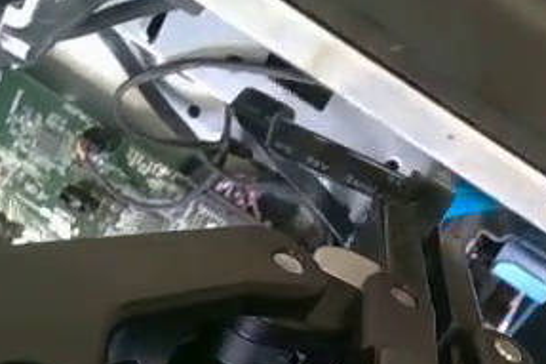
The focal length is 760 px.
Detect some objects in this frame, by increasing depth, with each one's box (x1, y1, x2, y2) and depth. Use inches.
1. black cable: [112, 55, 322, 149]; 9.7 in
2. black cable: [99, 29, 200, 143]; 13.2 in

